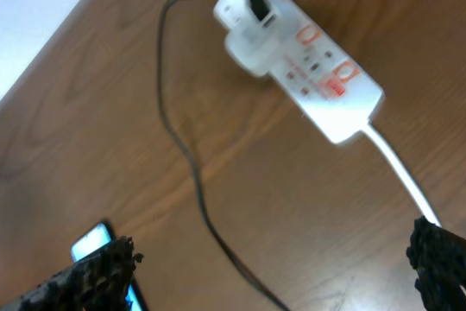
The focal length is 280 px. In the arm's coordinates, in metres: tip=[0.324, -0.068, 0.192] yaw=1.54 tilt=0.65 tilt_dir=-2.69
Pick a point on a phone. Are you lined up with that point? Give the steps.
Phone: pixel (100, 236)
Spot straight below the gripper: (327, 215)
Gap right in the picture ≈ -0.294 m
Gap up in the picture ≈ -0.037 m
Picture right, in the arm's axes = (cos(yaw), sin(yaw)) = (cos(1.54), sin(1.54)) = (0.031, 1.000)
Picture up, in the arm's axes = (-sin(yaw), cos(yaw)) = (-1.000, 0.031)
Move = gap right * picture right + gap up * picture up = -0.294 * (0.031, 1.000) + (-0.037) * (-1.000, 0.031) = (0.028, -0.295) m
Goal = tip + move = (0.324, -0.068) + (0.028, -0.295) = (0.352, -0.363) m
Distance to move = sqrt(0.028^2 + (-0.295)^2) = 0.296 m
Lined up (within 0.02 m)? 0.296 >= 0.02, so no
